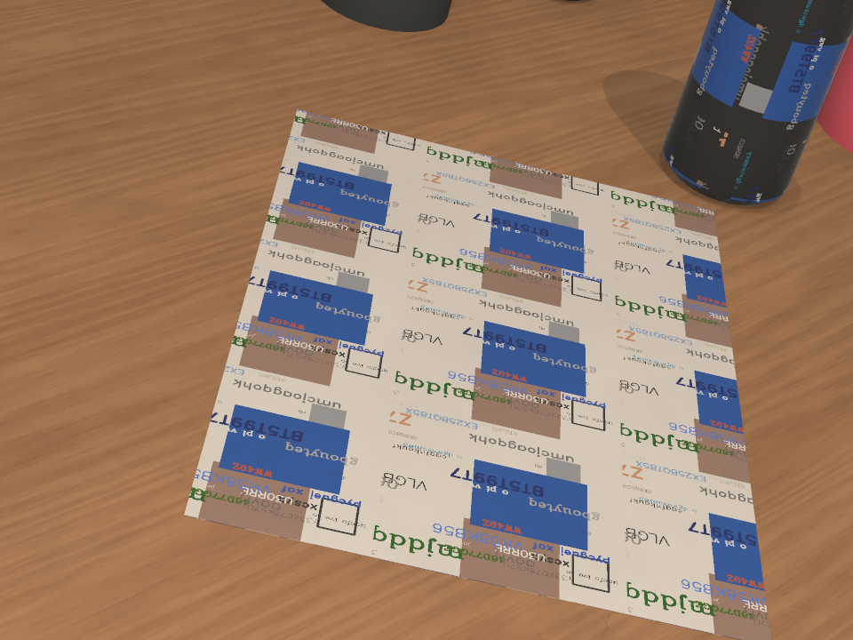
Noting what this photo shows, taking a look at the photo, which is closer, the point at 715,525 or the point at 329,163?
the point at 715,525

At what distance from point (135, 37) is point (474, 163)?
0.180m

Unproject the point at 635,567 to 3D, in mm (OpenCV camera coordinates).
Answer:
(75, 89, 621)

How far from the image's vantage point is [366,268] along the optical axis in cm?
73.6

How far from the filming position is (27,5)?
853 mm

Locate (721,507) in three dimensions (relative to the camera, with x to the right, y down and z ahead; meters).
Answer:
(0.113, 0.072, 0.661)

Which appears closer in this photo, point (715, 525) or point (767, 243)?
point (715, 525)

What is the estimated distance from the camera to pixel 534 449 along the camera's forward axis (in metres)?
0.663

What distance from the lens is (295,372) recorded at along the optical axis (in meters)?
0.666

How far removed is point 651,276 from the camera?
0.786 m

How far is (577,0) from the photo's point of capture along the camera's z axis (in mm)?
1016

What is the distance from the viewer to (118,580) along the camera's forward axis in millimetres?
557

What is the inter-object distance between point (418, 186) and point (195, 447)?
0.227 m

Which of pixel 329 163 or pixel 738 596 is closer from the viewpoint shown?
pixel 738 596

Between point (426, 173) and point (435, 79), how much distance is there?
98mm

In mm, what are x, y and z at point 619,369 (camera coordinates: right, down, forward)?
(81, 21, 720)

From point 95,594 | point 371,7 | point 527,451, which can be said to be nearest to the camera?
point 95,594

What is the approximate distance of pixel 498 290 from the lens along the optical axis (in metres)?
0.747

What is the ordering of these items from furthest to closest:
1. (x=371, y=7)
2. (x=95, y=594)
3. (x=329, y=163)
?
(x=371, y=7) > (x=329, y=163) > (x=95, y=594)

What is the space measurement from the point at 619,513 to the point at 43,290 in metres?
0.238

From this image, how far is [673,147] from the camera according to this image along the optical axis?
860 mm

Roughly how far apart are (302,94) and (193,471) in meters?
0.290

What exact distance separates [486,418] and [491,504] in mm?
50
